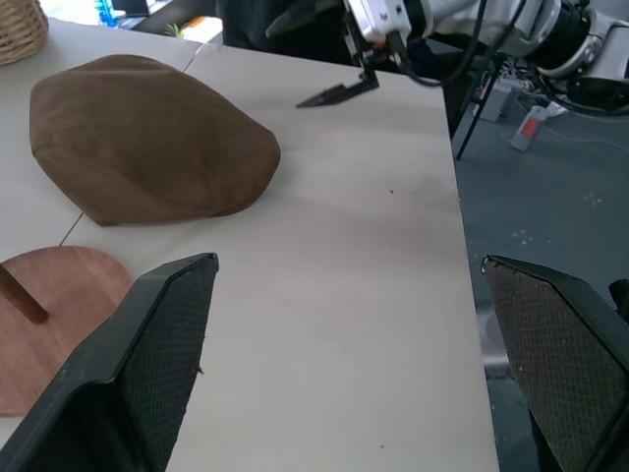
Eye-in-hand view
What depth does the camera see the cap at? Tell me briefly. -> Depth: 0.350 m.
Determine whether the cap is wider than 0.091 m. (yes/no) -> Yes
